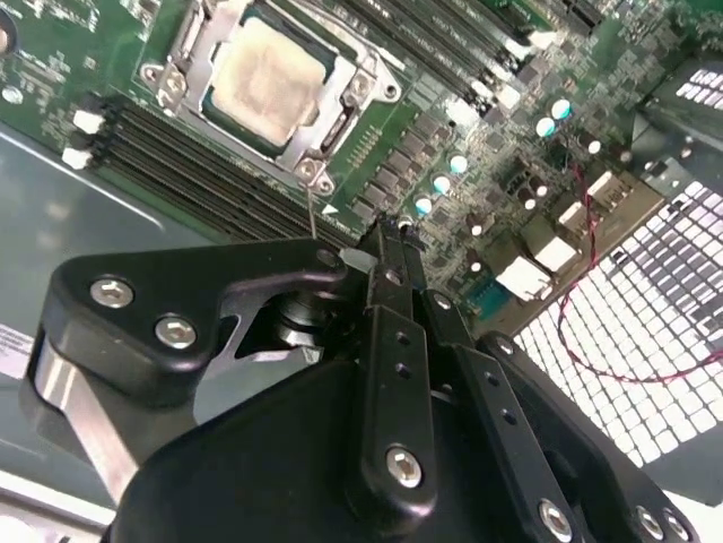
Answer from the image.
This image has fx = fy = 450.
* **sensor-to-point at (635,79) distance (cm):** 19.4
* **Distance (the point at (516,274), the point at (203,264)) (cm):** 16.7
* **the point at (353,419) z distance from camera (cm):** 7.2
